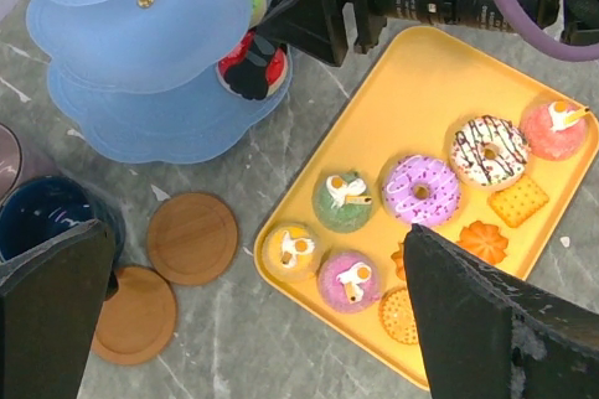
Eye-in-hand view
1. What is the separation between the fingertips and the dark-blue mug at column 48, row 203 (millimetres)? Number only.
399
